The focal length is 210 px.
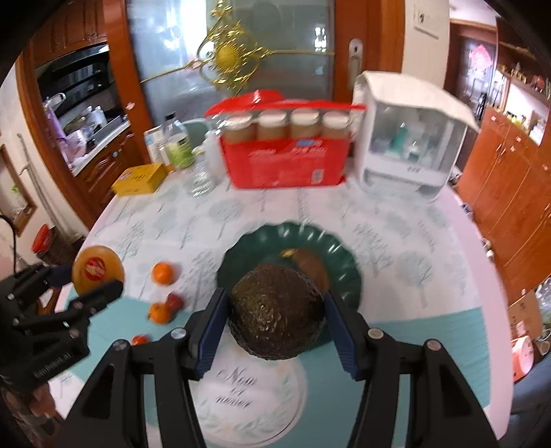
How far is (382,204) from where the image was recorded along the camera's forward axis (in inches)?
18.43

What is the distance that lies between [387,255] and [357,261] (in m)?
0.07

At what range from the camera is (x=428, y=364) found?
0.05 metres

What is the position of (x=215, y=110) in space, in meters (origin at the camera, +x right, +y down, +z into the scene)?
(-0.125, -0.258, 0.362)

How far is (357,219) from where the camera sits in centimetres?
44.0

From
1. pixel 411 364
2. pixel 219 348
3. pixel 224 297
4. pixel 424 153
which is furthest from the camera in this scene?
pixel 424 153

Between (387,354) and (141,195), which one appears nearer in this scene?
(387,354)

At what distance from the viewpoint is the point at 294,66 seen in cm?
44.0

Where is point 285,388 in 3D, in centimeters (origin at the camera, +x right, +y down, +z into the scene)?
(1.3, 21.9, 24.6)

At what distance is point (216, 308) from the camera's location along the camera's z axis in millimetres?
98

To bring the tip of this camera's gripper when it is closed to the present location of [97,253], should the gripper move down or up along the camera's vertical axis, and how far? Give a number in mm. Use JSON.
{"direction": "up", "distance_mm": 23}

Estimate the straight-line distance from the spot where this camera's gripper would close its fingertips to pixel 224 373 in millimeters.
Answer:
229

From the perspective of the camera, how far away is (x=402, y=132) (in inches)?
14.22

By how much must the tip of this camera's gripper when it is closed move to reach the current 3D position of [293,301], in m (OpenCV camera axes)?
(0.008, -0.003, -0.023)

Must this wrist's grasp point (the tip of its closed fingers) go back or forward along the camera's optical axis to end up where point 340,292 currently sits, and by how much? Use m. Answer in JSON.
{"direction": "forward", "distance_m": 0.193}

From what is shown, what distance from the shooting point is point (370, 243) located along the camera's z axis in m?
0.40

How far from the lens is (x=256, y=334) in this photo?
10.2cm

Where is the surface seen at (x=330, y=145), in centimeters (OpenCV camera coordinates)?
(11.3, -19.3, 40.6)

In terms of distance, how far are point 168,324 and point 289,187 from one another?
40.8 cm

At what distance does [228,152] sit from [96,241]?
45.7 centimetres

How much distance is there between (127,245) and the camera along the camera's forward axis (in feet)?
1.40

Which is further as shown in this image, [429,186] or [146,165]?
[146,165]

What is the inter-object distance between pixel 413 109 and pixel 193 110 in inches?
24.41

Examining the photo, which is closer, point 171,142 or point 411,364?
point 411,364

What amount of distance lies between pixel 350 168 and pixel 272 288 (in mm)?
552

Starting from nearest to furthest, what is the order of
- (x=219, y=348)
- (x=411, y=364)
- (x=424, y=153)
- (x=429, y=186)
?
(x=411, y=364) < (x=219, y=348) < (x=424, y=153) < (x=429, y=186)

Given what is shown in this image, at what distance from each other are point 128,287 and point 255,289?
395 millimetres
